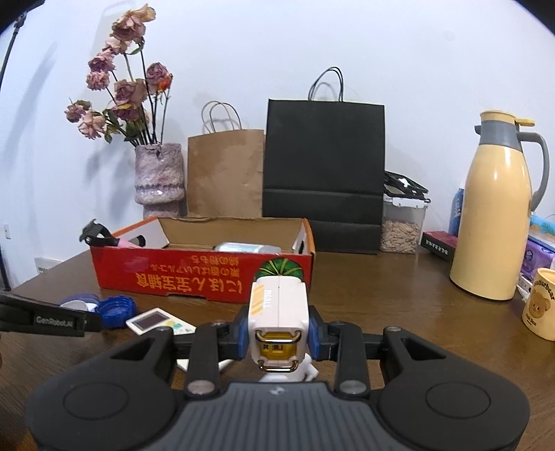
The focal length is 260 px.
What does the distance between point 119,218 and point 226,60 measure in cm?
57.6

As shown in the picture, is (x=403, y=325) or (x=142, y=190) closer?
(x=403, y=325)

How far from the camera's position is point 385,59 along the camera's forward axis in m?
0.486

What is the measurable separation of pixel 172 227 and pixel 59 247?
2.462 ft

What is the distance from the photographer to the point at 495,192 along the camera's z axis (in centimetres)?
27.7

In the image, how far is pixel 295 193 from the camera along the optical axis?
517mm

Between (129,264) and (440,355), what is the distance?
354 millimetres

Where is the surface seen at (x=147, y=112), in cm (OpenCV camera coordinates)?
(-32.4, -34.0, 50.8)

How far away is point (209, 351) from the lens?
74 millimetres

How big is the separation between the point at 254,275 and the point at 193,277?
0.079 metres

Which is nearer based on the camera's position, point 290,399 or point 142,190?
point 290,399

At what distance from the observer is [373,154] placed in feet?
1.545

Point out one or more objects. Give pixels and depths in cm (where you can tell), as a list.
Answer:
- white charger plug [279,319]: 12.0 cm
- yellow thermos [498,215]: 28.0 cm
- box [205,274]: 30.7 cm
- bear mug [539,305]
- seed jar [402,226]: 51.5 cm

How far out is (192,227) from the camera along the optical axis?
0.522m

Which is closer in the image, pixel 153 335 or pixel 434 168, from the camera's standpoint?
pixel 153 335

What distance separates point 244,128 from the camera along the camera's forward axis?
593 mm

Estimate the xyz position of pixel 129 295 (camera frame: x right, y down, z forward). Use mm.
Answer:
(-212, 63, 319)

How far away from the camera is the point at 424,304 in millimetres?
314
